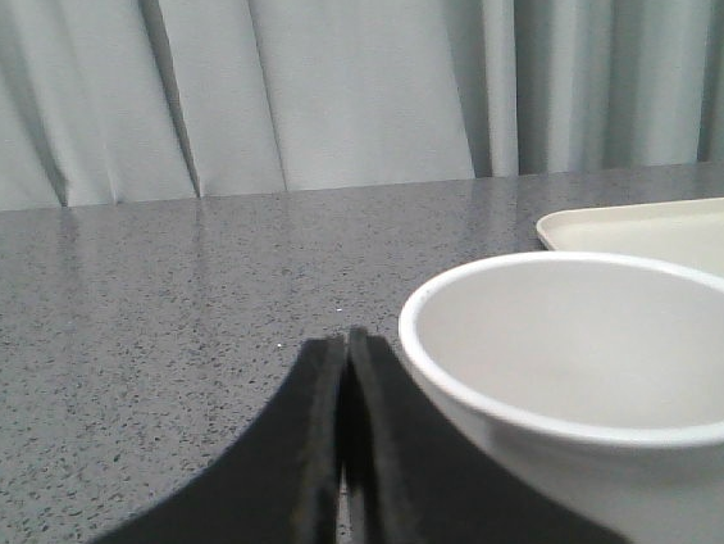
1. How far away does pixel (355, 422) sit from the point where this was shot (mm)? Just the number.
102
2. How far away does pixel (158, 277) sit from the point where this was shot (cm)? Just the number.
43
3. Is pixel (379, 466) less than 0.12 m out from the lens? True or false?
true
